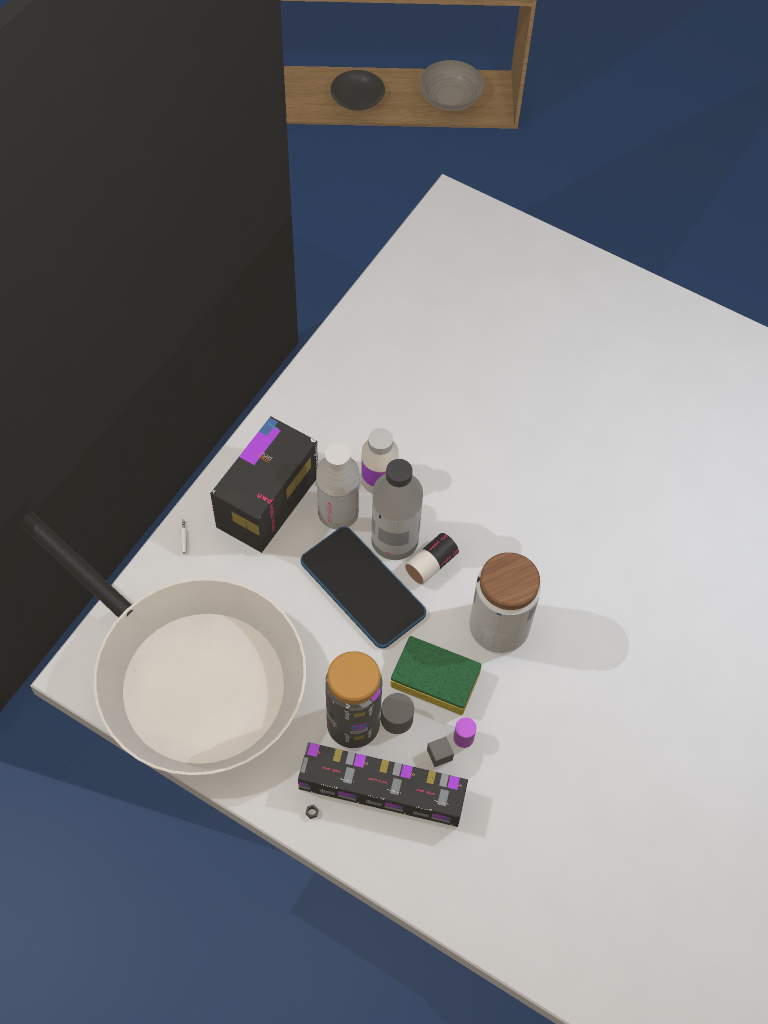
- What's the distance to the sponge near 435,675 from the camera position?
[a] 0.87m
[b] 1.55m
- [b] 1.55m
- The battery near 431,558 — depth?
[a] 2.38m
[b] 1.62m
- [b] 1.62m
- How long would a straight line from the sponge near 435,675 to the battery near 431,558 be?
[a] 0.28m
[b] 0.15m
[c] 0.08m
- [b] 0.15m
- How far does the cylinder near 397,713 lie from the point of view of this shot?
[a] 0.77m
[b] 1.52m
[c] 1.09m
[d] 2.13m
- [b] 1.52m
- Distance between the cylinder near 397,713 and the bottle near 396,511 please
[a] 0.11m
[b] 0.23m
[c] 0.03m
[d] 0.05m
- [b] 0.23m
- i need the depth for the bottle near 396,511
[a] 1.55m
[b] 11.67m
[c] 3.04m
[d] 5.96m
- [a] 1.55m
